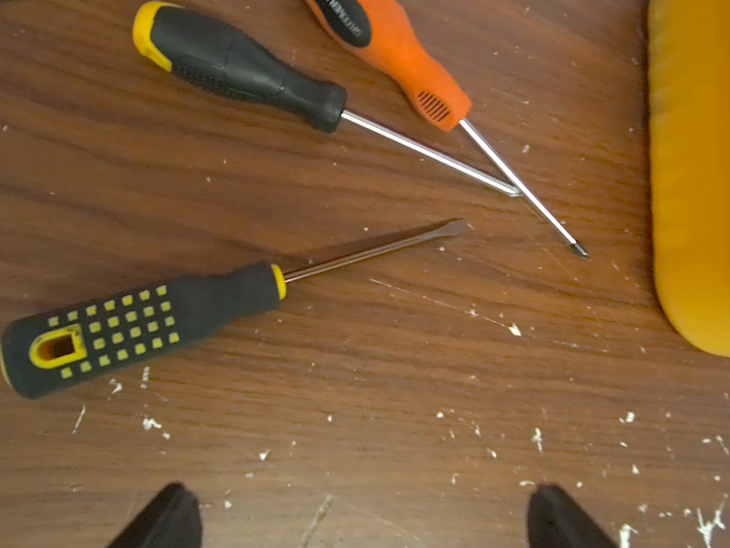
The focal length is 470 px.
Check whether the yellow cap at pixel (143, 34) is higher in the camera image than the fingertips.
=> Yes.
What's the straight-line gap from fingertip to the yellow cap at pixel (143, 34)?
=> 6.7 in.
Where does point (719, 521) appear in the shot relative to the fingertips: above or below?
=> Below.
